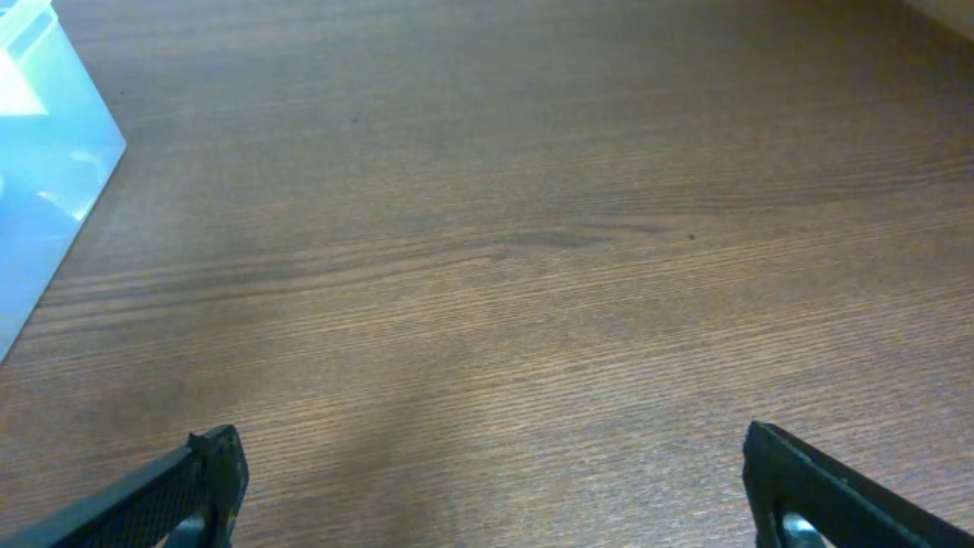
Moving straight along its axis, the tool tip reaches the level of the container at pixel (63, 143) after 0.20 m.
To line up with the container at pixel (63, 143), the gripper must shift left.
